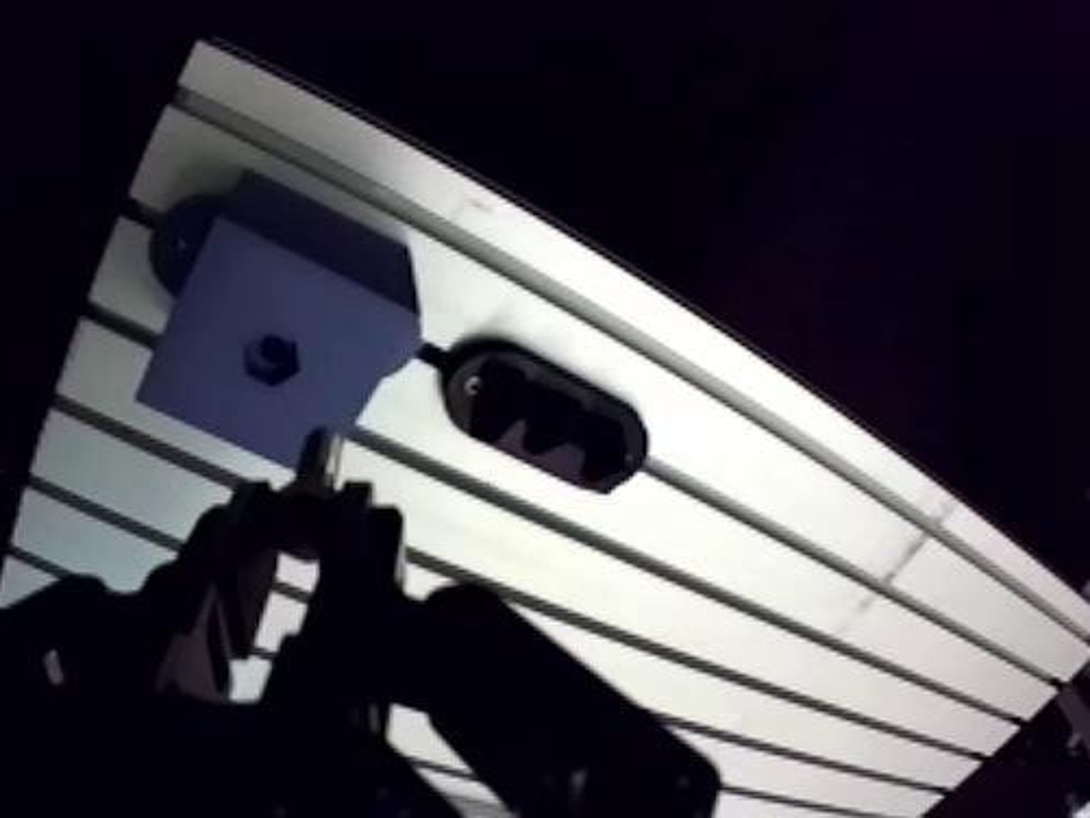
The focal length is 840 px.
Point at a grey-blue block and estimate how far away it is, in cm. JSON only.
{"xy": [292, 331], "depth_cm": 27.2}
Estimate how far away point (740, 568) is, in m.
0.443
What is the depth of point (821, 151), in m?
1.250
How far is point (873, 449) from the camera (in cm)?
41.0
